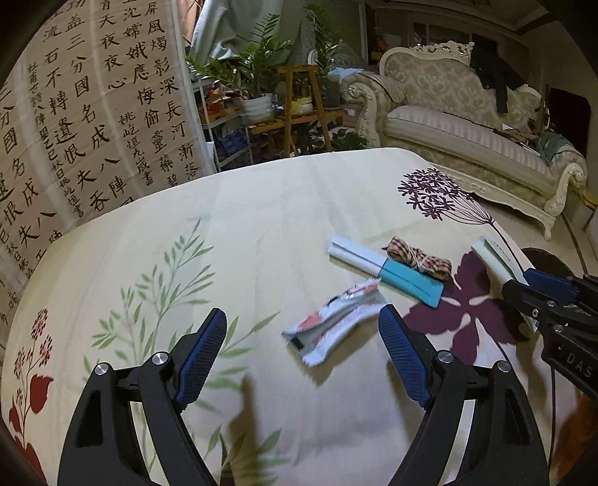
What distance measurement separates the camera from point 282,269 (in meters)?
0.18

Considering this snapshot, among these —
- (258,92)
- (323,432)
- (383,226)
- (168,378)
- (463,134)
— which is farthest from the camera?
(463,134)

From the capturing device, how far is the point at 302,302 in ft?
0.51

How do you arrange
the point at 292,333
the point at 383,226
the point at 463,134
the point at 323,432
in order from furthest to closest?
the point at 463,134 > the point at 383,226 > the point at 292,333 > the point at 323,432

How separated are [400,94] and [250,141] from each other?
4.036ft

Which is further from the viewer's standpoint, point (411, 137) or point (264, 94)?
point (411, 137)

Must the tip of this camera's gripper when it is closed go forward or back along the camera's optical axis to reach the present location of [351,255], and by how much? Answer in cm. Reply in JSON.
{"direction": "forward", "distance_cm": 4.0}

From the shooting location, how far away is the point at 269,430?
9.6 centimetres

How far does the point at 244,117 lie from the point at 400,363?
46.89 inches

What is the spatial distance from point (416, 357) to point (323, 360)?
0.07 m

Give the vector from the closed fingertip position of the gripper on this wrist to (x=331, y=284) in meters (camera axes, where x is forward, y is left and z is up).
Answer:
(0.033, -0.022, 0.010)

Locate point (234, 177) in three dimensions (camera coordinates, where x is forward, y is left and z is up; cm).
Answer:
(29.9, 9.4, 10.3)

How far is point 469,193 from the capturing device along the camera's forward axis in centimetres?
120.3

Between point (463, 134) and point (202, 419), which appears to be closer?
point (202, 419)

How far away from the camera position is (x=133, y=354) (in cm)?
12.7

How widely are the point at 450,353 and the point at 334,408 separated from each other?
71 millimetres

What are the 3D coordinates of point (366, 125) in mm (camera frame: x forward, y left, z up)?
(1343, -441, 848)

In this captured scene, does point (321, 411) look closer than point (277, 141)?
Yes

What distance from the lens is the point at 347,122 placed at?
2237 mm

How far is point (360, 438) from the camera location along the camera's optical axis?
89 mm

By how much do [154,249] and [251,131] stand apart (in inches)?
37.15

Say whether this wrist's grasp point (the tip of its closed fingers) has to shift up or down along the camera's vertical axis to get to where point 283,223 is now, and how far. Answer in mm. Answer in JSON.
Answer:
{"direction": "up", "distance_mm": 61}

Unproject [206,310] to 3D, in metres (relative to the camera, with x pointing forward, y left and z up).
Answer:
(0.155, 0.070, -0.044)

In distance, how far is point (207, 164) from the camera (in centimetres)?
90.6

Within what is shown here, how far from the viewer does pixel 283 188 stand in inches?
10.32

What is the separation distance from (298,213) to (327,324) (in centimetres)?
12.5

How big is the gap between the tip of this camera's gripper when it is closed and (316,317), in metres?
0.01
